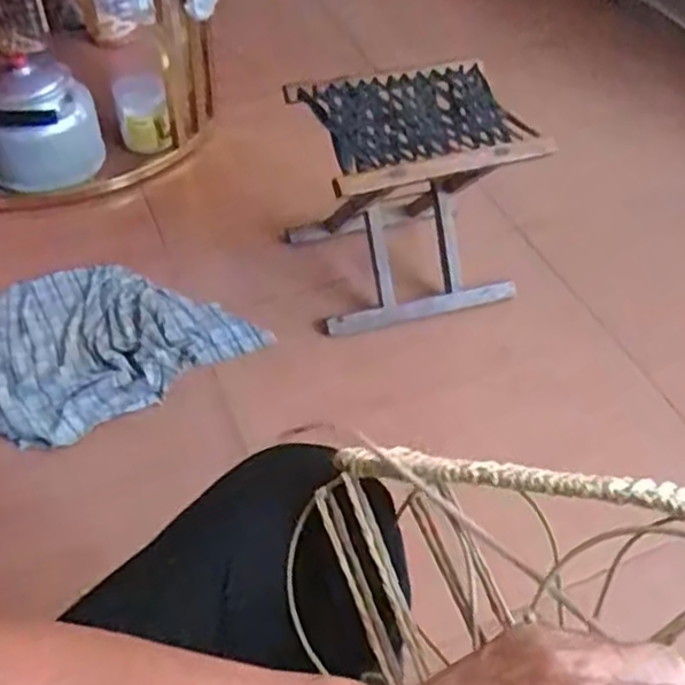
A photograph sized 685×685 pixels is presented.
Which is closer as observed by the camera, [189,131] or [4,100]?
[4,100]

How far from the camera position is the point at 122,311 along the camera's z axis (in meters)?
1.171

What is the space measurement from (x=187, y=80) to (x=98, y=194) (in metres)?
0.299

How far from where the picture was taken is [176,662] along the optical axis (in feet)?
1.028

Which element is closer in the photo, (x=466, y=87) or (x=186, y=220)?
(x=466, y=87)

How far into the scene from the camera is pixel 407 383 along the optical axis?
1.163 metres

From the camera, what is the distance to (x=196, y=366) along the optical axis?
1125mm

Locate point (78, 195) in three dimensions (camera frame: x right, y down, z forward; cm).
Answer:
(-47.1, -26.3, 137.3)

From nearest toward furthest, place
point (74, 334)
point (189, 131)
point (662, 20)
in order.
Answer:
1. point (74, 334)
2. point (189, 131)
3. point (662, 20)

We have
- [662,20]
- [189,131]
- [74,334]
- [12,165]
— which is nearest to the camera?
[74,334]

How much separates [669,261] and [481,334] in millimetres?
525

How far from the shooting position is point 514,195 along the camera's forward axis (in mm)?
1438

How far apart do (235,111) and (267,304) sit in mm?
396

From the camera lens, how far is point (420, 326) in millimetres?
1194

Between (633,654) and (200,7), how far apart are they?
1289 mm

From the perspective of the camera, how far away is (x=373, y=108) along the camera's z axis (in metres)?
1.113

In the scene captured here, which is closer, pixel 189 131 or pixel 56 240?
pixel 56 240

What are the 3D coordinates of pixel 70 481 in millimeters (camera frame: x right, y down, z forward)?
(-389, 198, 1110)

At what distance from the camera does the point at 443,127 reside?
1.087m

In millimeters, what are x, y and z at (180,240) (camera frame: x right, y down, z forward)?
(-287, -181, 1363)

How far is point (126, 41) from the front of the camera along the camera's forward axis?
1.655 metres

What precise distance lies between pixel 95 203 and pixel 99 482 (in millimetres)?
526

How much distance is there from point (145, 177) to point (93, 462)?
56.4 cm
